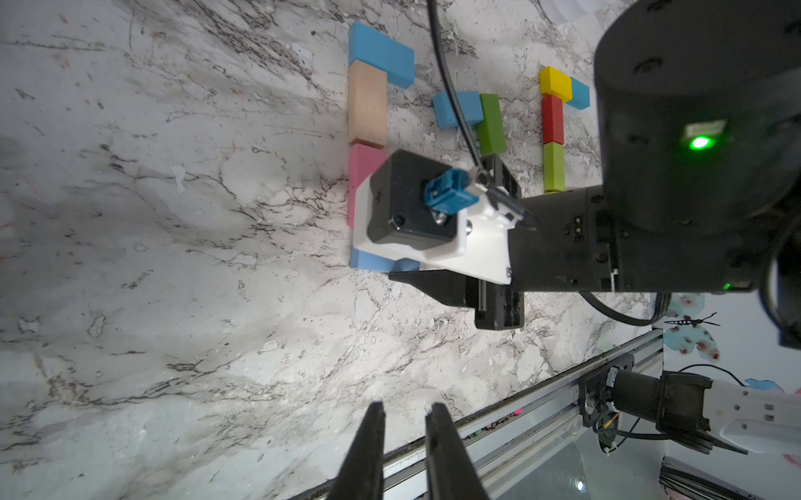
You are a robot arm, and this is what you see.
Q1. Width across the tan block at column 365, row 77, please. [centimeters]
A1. Close to 3.2 centimeters.

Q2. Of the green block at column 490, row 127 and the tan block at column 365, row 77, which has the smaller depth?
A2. Looks like the tan block.

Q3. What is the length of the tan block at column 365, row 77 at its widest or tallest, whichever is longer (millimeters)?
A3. close to 62 millimeters

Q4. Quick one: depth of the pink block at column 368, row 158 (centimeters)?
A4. That's 22.4 centimeters.

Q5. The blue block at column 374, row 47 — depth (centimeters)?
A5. 23.0 centimeters from the camera.

